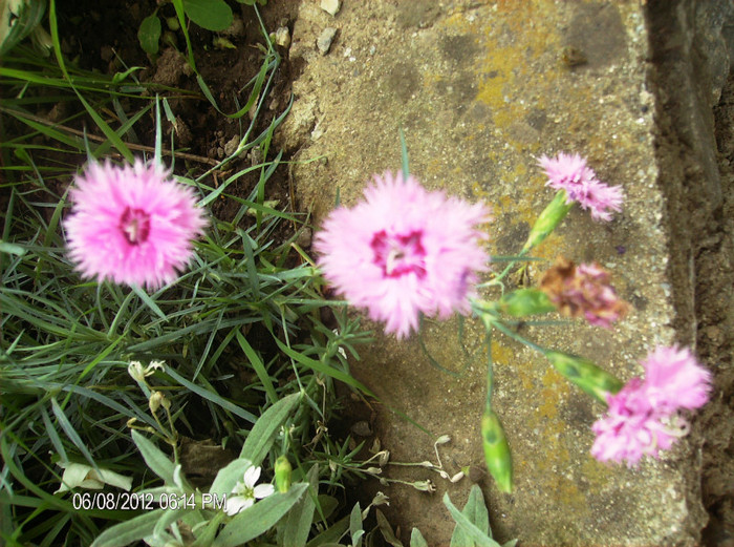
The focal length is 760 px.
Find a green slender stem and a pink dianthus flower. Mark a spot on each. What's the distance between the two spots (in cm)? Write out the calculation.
Green slender stem: at (489, 371), depth: about 17.0 cm
Pink dianthus flower: at (405, 252), depth: about 15.8 cm
Gap across the image: about 3.3 cm
Depth gap = 17.0 - 15.8 = 1.2 cm
Distance = sqrt(gap across the image^2 + depth gap^2) = sqrt(3.3^2 + 1.2^2) = 3.5 cm
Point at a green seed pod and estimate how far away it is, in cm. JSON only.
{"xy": [497, 451], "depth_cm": 17.4}
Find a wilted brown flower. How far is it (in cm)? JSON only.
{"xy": [583, 292], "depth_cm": 15.8}
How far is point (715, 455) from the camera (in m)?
0.206
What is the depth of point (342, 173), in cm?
25.0
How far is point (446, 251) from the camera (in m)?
0.154
